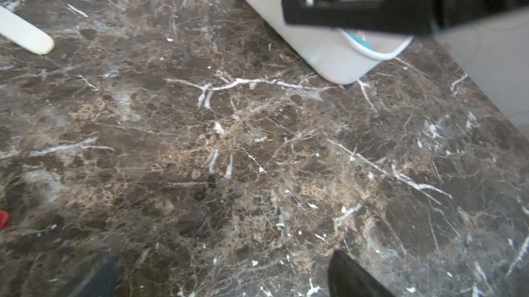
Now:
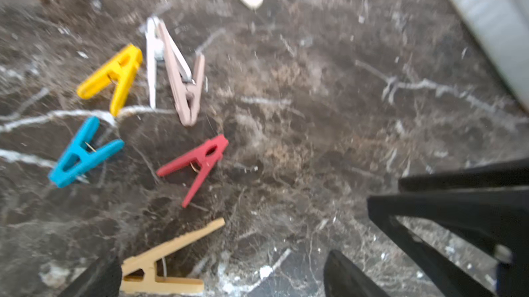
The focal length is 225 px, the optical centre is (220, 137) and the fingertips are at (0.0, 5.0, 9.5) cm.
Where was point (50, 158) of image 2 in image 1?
out of view
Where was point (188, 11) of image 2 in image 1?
out of view
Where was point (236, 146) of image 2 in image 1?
[24, 210]
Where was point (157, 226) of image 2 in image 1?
out of view
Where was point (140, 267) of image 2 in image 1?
out of view
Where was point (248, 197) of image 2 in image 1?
[43, 264]
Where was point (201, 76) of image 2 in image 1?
out of view
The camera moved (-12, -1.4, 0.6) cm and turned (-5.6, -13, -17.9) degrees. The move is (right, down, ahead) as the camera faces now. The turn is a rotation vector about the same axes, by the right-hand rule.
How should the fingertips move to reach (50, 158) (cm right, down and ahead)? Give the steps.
In image 1: out of view, so can't triangulate
Depth by eye: about 15.9 cm
Right of the camera = (x - centre x) * depth / focal length = (50 - 220) * 15.9 / 225 = -12.0 cm
Down from the camera = (y - centre y) * depth / focal length = (158 - 137) * 15.9 / 225 = 1.5 cm
Offset = (right, down, depth) - fingertips = (-12.0, 1.5, 15.9) - (0.0, 5.0, 9.5) = (-12.0, -3.5, 6.4) cm
Would closing now pinch that exact spot? no
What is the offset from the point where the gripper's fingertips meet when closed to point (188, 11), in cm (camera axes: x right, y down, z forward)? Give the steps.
In image 1: out of view, so can't triangulate
Depth by eye: about 21.5 cm
Right of the camera: about -3.1 cm
Down from the camera: about -11.3 cm
Offset = (right, down, depth) - fingertips = (-3.1, -11.3, 21.5) - (0.0, 5.0, 9.5) = (-3.1, -16.3, 12.0) cm
Would closing now pinch that exact spot? no
